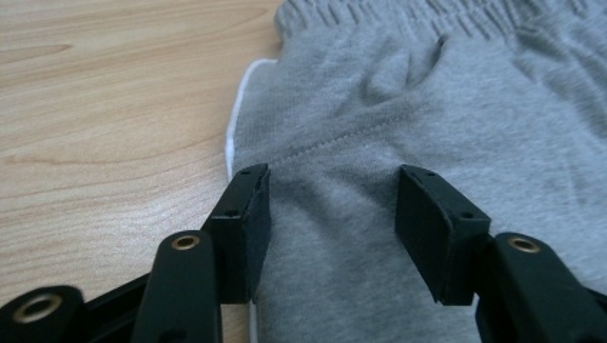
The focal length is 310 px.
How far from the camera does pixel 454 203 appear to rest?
0.247ft

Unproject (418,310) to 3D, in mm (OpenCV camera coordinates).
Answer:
(33, 40, 88)

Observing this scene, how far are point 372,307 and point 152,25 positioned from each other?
16.5 centimetres

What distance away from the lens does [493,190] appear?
113 mm

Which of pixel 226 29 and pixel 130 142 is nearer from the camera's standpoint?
pixel 130 142

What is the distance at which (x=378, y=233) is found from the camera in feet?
0.32

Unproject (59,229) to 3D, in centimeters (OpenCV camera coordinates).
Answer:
(-8.7, 2.1, 11.0)

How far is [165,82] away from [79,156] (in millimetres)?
48

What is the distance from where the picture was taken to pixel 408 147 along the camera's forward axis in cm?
11.6

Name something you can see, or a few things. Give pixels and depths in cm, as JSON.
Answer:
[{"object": "grey shorts", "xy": [430, 107], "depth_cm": 12.7}]

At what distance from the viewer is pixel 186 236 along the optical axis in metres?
0.07

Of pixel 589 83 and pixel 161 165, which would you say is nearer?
pixel 161 165

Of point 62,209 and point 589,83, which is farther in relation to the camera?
point 589,83

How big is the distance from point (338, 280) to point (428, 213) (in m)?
0.03

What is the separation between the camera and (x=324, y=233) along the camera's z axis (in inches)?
3.81

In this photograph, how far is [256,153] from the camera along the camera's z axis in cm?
11.0

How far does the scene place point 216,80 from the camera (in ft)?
0.48

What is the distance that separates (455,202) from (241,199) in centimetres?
5.3
